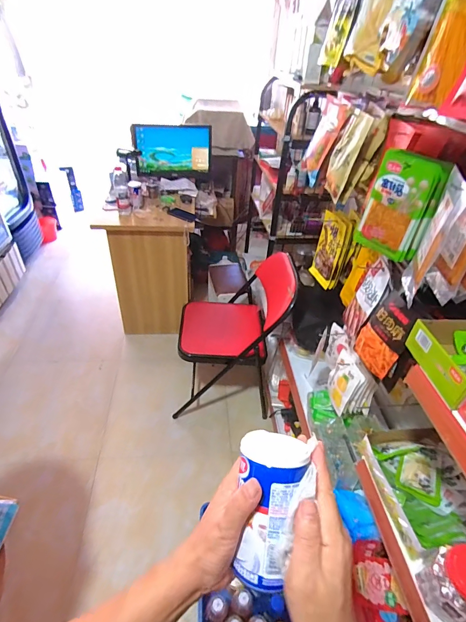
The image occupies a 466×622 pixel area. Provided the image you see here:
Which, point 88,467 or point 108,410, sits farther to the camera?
point 108,410

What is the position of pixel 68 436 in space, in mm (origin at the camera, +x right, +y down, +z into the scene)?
(-724, 551, 1448)

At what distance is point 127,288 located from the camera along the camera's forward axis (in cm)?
184.3

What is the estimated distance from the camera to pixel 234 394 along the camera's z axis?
1678mm

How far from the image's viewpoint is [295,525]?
0.914 feet

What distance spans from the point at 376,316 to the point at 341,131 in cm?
55.3

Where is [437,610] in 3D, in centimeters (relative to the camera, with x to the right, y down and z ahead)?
(36.4, 53.4, 59.1)

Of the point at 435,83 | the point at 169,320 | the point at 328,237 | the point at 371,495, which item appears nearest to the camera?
the point at 435,83

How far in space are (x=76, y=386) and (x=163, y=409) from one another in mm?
455

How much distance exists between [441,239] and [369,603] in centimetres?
85.9

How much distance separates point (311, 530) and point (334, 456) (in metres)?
0.814

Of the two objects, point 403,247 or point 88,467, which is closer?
point 403,247

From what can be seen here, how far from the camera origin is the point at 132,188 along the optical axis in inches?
65.73

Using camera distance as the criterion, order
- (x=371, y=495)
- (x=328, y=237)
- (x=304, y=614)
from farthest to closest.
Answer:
(x=328, y=237) → (x=371, y=495) → (x=304, y=614)

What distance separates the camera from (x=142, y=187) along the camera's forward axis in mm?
1730

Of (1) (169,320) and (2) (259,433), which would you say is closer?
(2) (259,433)

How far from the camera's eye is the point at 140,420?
157.8 centimetres

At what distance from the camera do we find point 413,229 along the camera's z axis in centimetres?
69.9

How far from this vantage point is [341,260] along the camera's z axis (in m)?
1.123

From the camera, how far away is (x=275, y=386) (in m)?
1.579

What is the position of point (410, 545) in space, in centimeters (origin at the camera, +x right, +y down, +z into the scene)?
(34.6, 45.6, 65.0)

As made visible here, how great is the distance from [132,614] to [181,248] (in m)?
1.535

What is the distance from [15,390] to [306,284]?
1.500m
